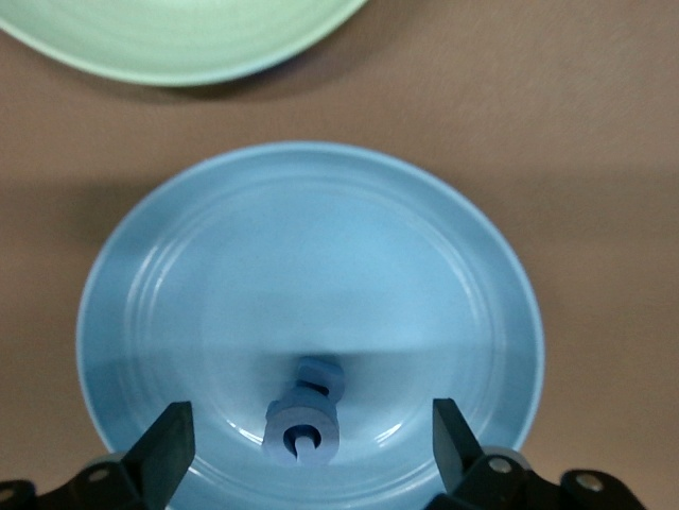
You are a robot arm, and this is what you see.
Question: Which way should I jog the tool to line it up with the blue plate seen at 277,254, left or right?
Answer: That's left.

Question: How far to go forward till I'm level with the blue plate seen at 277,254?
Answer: It's 2 cm.

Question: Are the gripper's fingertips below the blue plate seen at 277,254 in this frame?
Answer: Yes.

